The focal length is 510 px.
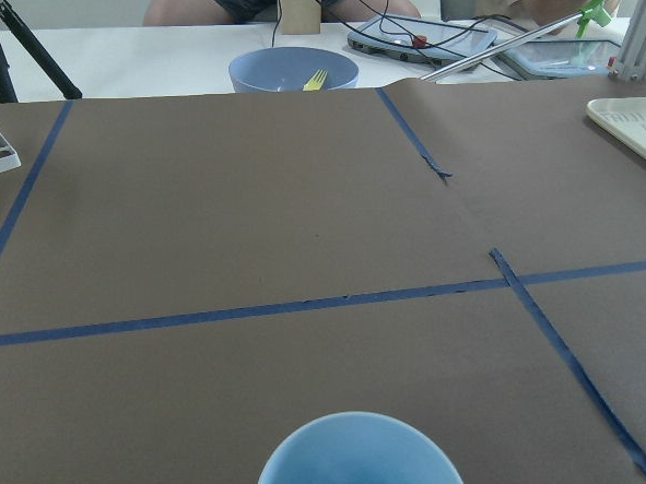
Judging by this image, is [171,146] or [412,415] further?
[171,146]

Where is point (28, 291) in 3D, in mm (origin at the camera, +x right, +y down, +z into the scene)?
(-217, 36, 376)

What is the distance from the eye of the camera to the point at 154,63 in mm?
1033

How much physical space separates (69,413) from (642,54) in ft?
2.710

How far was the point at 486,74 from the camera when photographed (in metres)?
1.018

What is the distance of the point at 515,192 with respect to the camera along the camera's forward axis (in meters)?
0.503

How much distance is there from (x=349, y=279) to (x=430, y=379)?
0.346 feet

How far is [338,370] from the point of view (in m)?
0.326

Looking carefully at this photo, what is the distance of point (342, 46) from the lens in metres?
1.144

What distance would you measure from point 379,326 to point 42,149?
0.418m

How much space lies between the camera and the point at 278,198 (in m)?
0.482

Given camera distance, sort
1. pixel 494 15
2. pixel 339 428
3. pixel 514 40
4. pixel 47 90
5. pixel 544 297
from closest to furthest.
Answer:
pixel 339 428 → pixel 544 297 → pixel 47 90 → pixel 514 40 → pixel 494 15

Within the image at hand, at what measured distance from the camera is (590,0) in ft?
3.829

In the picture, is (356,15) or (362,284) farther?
(356,15)

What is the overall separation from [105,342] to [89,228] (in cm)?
13.6

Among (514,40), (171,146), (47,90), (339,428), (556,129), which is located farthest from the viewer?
(514,40)

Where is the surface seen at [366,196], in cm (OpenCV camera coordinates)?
(4.2, -4.4, 48.9)

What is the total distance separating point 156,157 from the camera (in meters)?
0.534

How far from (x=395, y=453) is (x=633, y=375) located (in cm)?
21.3

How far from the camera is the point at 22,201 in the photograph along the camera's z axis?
467 mm

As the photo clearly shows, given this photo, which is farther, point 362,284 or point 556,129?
point 556,129

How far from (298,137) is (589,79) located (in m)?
0.475

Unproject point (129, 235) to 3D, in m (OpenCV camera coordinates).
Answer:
(-0.164, -0.006, 0.432)
